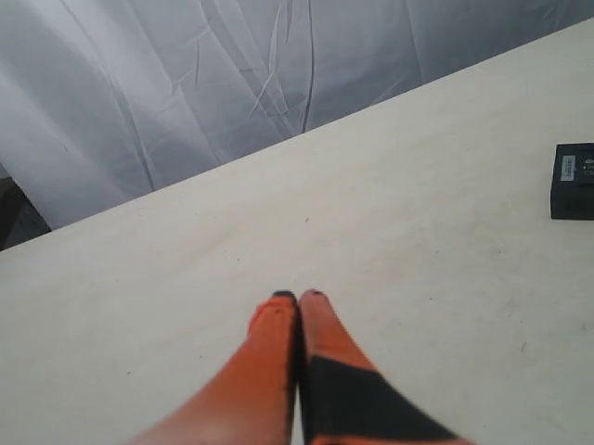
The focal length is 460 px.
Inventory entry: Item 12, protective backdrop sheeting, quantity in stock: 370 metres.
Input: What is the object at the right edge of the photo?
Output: A small, dark, box-shaped object
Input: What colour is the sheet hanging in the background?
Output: The sheet is a pale grey.
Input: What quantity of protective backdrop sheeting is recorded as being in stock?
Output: 370 metres
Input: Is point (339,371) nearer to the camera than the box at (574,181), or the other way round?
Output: Point (339,371).
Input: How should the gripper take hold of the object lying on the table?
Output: It should close gently on two opposite sides of the object and lift it straight up.
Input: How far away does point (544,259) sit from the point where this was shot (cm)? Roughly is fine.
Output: 35cm.
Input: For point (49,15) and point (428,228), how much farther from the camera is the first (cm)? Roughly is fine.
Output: 24cm.
